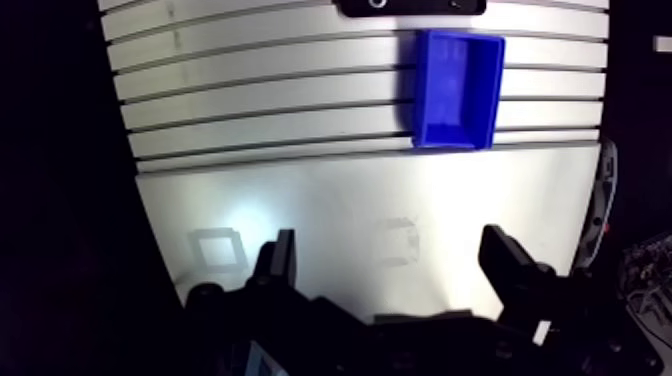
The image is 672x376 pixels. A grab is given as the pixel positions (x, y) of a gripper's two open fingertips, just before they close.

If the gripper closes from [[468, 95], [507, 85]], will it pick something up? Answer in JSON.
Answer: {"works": true}

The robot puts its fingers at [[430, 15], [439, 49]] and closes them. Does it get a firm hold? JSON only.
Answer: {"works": true}

